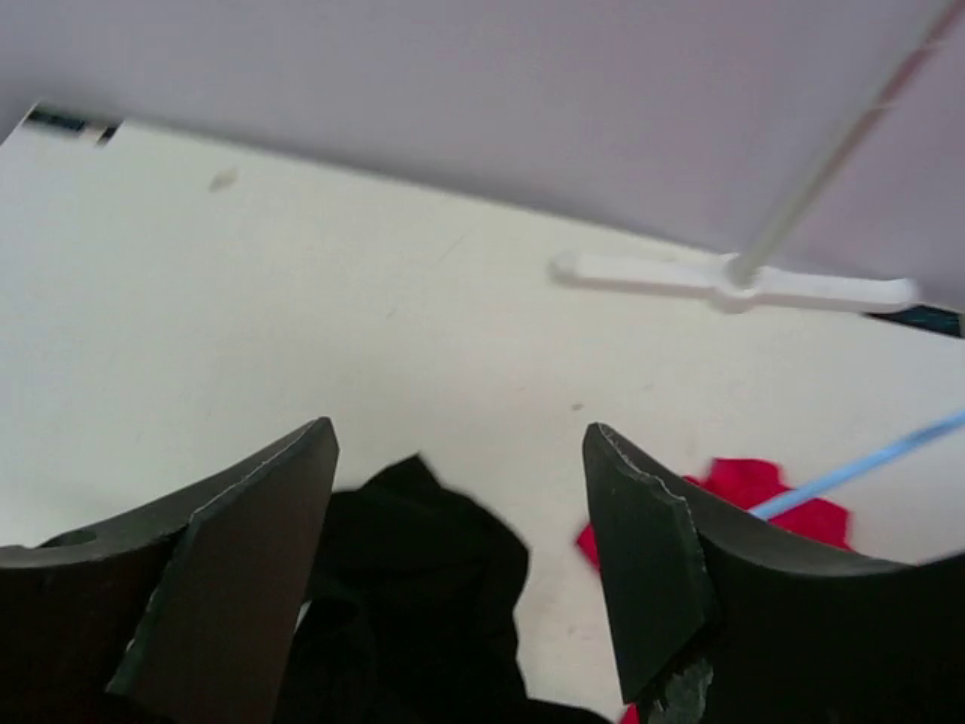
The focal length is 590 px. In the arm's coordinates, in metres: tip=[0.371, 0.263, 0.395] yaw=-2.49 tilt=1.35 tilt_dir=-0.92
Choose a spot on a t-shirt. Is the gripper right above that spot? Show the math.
T-shirt: pixel (407, 604)
Going straight down, the gripper lands at: (469, 592)
Gap right in the picture ≈ -0.047 m
Gap up in the picture ≈ -0.011 m
Picture right, in the arm's axes = (cos(yaw), sin(yaw)) = (cos(-2.49), sin(-2.49)) = (-0.795, -0.606)
Picture up, in the arm's axes = (-sin(yaw), cos(yaw)) = (0.606, -0.795)
Move = gap right × picture right + gap up × picture up = -0.047 × (-0.795, -0.606) + (-0.011) × (0.606, -0.795) = (0.031, 0.037) m
Target = tip + move = (0.371, 0.263) + (0.031, 0.037) = (0.402, 0.300) m
Distance to move = √(0.031² + 0.037²) = 0.048 m
Lined up (within 0.02 m)? 0.048 ≥ 0.02, so no
